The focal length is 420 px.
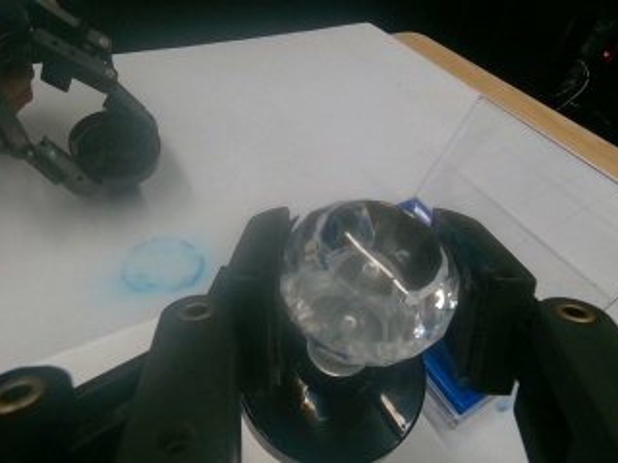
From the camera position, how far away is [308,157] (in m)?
0.356

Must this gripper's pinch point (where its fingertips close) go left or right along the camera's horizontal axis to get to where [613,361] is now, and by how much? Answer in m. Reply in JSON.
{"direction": "right", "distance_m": 0.029}

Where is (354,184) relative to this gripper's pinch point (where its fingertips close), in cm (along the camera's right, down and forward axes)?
(2.3, -4.4, 22.3)

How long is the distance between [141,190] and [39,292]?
98 mm

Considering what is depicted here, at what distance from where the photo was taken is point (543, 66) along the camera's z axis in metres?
1.340

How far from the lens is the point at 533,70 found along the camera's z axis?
1.351m

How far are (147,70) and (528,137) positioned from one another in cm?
36.7

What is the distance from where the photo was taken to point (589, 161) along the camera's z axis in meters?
0.426

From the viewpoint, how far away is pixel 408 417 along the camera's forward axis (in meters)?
0.106

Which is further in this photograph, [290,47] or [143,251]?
[290,47]

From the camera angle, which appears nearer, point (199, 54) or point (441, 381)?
point (441, 381)

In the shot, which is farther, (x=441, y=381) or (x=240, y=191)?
(x=240, y=191)

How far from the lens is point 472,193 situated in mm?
282

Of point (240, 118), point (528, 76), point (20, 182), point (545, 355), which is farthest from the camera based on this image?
point (528, 76)

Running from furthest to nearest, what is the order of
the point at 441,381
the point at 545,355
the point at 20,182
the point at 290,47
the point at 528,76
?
the point at 528,76 > the point at 290,47 > the point at 20,182 > the point at 441,381 > the point at 545,355

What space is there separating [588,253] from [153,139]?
0.278m

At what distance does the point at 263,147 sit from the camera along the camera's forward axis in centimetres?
35.8

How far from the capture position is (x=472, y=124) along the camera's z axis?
10.65 inches

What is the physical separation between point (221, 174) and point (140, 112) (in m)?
0.072

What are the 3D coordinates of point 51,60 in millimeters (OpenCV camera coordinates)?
(-165, -110, 274)

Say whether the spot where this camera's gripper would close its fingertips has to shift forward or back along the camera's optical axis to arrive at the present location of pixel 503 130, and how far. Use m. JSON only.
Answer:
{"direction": "forward", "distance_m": 0.145}

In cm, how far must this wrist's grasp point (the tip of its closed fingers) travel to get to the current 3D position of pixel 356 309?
3.2

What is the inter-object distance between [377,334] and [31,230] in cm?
27.2

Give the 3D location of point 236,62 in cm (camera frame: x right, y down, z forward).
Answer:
(-7.9, -18.6, 46.4)

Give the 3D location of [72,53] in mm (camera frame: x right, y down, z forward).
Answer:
(-152, -115, 274)

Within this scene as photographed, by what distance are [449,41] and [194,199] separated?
1.358m

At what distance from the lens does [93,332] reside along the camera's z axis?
0.228m
